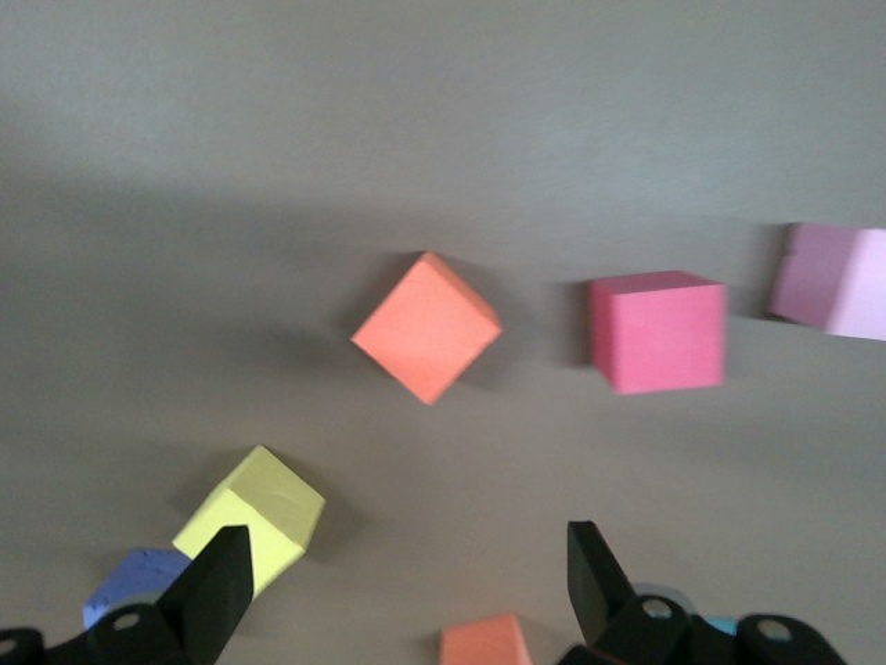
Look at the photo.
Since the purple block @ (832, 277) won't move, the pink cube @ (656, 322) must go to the right in the image to meet it.
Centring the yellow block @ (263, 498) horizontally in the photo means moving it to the right.
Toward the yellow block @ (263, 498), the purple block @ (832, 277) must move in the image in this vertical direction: down.
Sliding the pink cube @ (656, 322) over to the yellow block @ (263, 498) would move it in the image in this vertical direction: down.
